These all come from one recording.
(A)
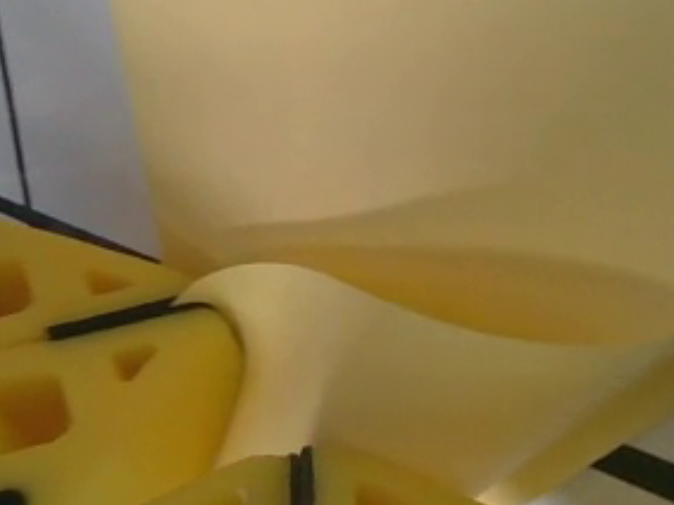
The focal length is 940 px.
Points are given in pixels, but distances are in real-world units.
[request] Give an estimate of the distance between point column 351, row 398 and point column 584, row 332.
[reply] Approximately 0.03 m.
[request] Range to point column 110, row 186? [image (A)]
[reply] Approximately 0.15 m.
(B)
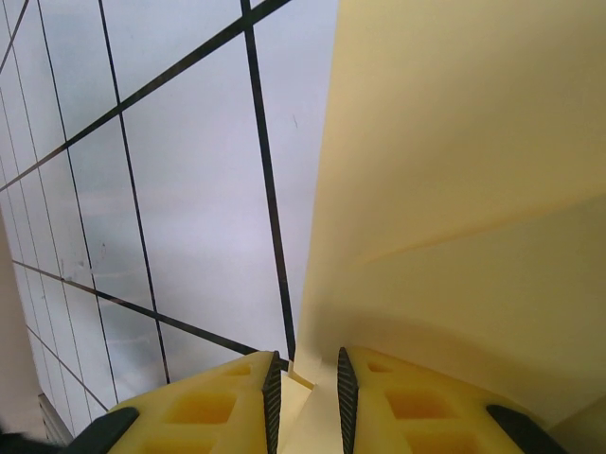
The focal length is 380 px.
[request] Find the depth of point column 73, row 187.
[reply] Approximately 0.25 m.
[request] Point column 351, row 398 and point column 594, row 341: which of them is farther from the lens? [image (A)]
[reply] Point column 351, row 398.
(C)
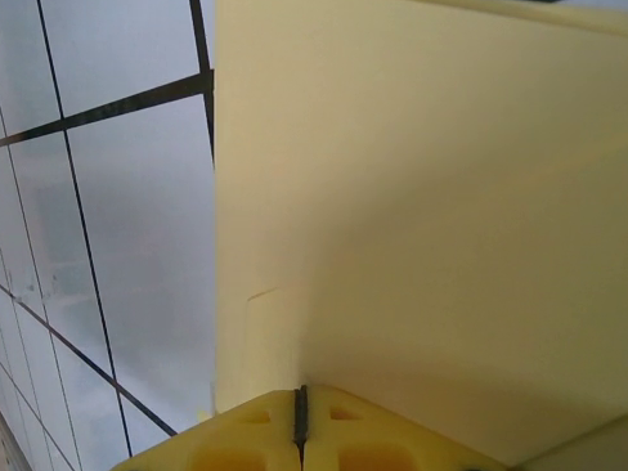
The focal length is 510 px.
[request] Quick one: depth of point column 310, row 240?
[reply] Approximately 0.08 m.
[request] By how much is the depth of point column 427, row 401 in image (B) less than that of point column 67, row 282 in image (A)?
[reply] 0.06 m.
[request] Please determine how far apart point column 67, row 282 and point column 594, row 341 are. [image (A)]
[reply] Approximately 0.07 m.
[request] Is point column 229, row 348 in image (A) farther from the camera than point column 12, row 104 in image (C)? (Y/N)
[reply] N.
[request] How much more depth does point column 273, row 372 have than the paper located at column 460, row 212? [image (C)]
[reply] Approximately 0.04 m.
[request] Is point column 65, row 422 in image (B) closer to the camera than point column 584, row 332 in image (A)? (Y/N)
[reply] N.
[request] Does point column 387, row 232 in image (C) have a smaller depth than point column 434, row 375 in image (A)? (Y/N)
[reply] Y.
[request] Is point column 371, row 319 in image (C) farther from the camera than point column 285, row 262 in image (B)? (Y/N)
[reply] N.
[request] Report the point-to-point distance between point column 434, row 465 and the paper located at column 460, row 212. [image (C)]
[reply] Approximately 0.03 m.
